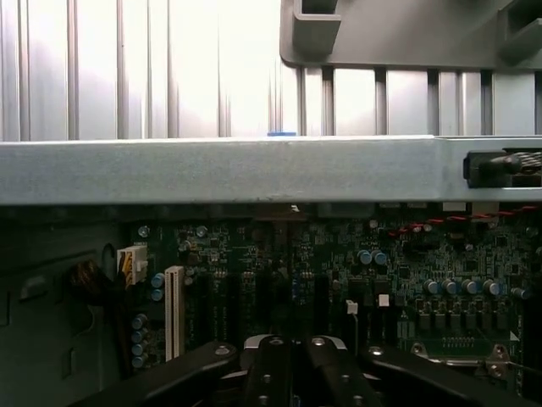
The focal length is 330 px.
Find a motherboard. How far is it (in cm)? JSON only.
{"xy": [428, 281], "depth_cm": 22.6}
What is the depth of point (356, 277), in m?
0.233
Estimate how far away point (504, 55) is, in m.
0.242
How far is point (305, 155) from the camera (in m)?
0.084
